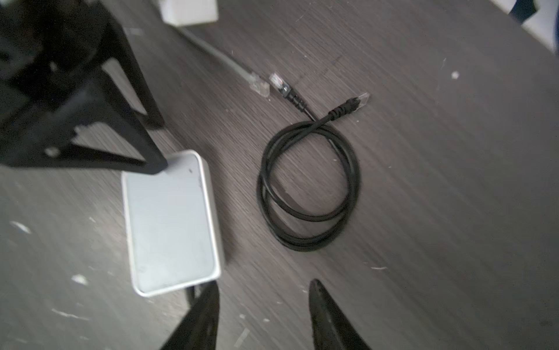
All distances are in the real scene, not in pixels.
distance between the spot at <295, 52> and the spot at <406, 312>:
264 mm
Euclidean the spot at <460, 270>–the spot at <199, 287>:
242 mm
more remote of the spot at <254, 54> and the spot at <406, 312>:
the spot at <254, 54>
the spot at <309, 227> depth:
187 mm
range to the spot at <295, 52>:
216 mm
